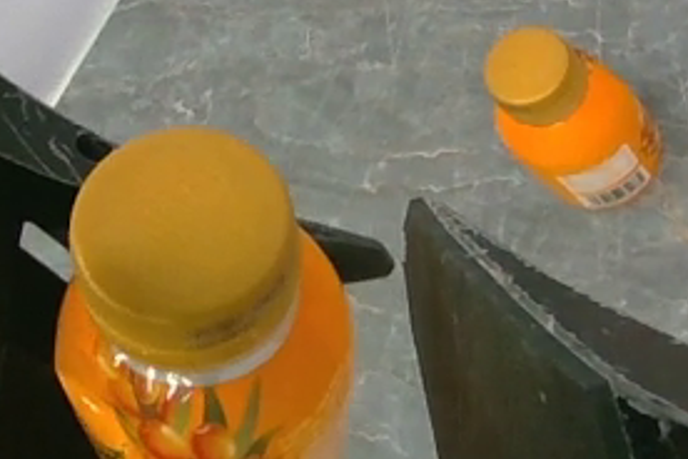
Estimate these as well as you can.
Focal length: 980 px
In order to be centred horizontally, the orange bottle located at (205, 323) would have to be shifted to the right.
The way the cap located at (185, 223) must go, vertically in the frame, to land at the orange bottle located at (205, 323) is down.
